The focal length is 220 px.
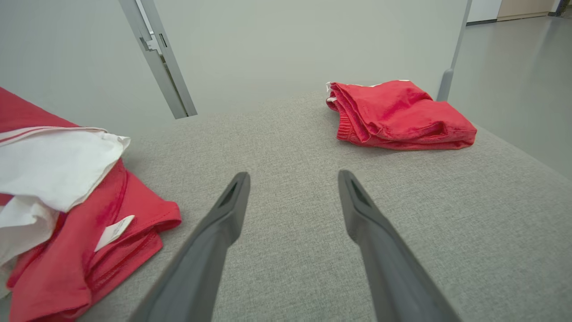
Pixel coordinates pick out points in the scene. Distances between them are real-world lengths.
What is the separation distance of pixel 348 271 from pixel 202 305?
14.2cm

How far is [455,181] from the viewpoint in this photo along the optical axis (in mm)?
225

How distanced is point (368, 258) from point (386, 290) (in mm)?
13

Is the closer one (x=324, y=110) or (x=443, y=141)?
(x=443, y=141)

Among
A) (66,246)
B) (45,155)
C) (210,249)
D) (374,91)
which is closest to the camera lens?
(210,249)

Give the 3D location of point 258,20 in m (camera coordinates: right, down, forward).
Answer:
(-0.077, -0.412, 0.639)

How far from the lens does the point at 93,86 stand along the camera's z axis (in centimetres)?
64.3

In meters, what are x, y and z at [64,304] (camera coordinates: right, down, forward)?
(-0.151, 0.099, 0.141)

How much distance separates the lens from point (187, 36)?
62.4cm

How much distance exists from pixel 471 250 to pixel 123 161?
1.389ft

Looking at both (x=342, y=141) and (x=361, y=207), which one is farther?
(x=342, y=141)

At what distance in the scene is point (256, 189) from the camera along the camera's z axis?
0.796 feet

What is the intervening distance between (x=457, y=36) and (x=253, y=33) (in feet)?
2.44

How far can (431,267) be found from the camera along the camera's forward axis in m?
0.17

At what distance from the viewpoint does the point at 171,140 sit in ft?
1.17

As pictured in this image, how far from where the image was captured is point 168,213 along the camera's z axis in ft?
0.67

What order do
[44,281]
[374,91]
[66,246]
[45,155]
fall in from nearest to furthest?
[44,281] → [66,246] → [45,155] → [374,91]

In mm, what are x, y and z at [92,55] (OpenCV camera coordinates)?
(-545, -299, 598)

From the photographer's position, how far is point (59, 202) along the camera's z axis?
200 mm

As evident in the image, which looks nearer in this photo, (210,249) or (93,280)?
(210,249)

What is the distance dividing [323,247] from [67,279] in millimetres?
196

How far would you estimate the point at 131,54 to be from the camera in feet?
2.04

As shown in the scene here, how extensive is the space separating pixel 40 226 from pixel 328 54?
2.566ft
